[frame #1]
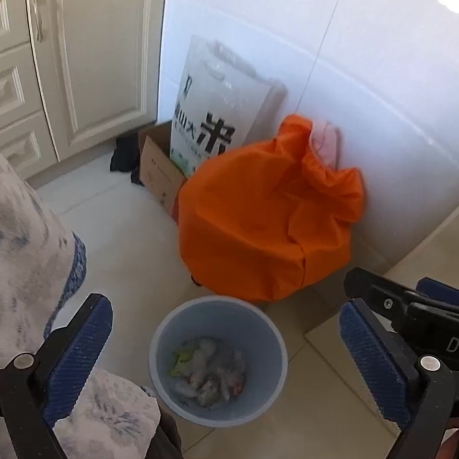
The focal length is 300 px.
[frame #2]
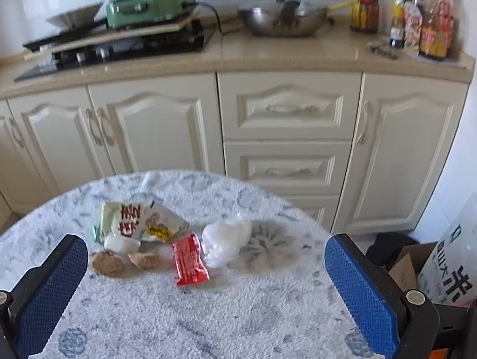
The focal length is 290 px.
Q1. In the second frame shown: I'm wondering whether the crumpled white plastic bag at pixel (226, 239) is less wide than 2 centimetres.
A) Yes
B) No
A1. B

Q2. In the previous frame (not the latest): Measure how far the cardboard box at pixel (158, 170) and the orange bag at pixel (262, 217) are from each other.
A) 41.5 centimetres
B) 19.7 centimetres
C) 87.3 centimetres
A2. A

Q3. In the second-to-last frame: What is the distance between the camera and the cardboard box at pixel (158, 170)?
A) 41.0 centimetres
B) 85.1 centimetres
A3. B

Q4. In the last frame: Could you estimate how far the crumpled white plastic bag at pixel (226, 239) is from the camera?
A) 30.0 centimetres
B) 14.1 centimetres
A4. A

